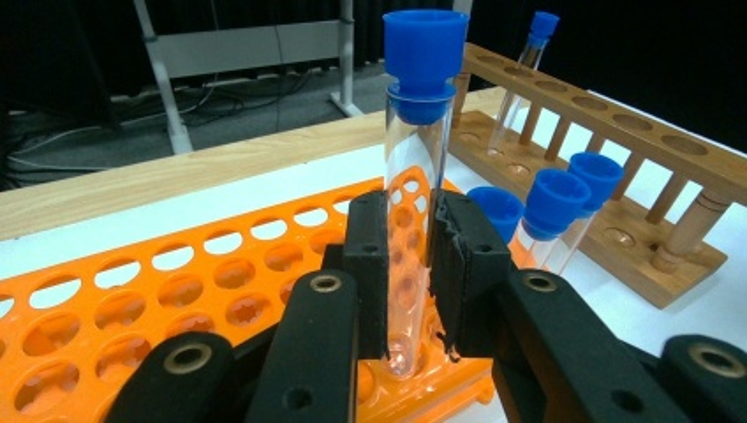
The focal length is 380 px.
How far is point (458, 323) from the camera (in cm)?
7.9
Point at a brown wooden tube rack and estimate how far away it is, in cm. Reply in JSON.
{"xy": [652, 251], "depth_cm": 24.5}
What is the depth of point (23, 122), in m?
1.565
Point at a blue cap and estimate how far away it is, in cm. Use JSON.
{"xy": [594, 168], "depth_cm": 12.5}
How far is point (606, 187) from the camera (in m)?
0.122
